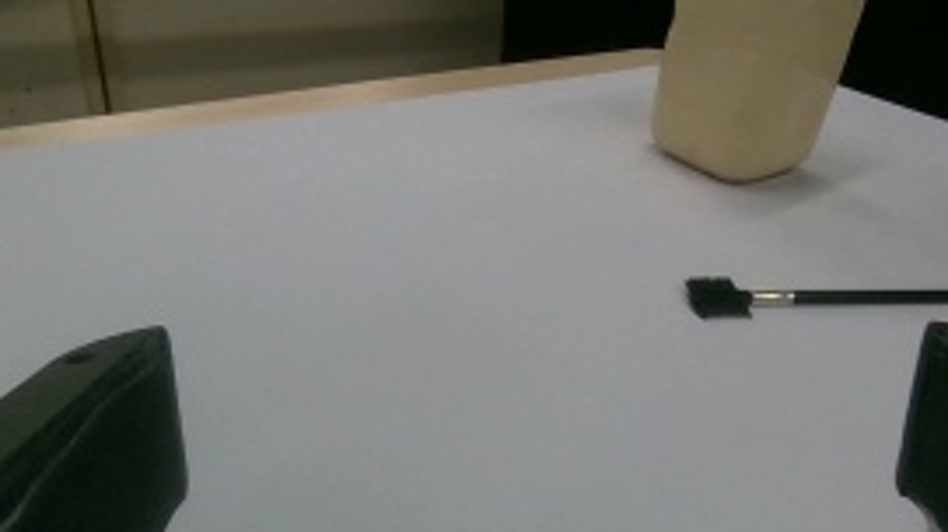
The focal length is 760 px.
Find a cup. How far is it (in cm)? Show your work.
Position in the image: (767, 15)
Edges: (667, 50), (830, 91)
Apparent size = √((830 - 667)² + (91 - 50)²) = 168 px
Actual size ≈ 9.5 cm
Distance = focal length · actual size / apparent size = 760 · 9.5 / 168 = 43.0 cm
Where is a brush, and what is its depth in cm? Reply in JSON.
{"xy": [715, 299], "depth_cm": 33.0}
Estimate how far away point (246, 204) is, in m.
0.372
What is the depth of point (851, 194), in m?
0.453
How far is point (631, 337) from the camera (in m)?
0.305
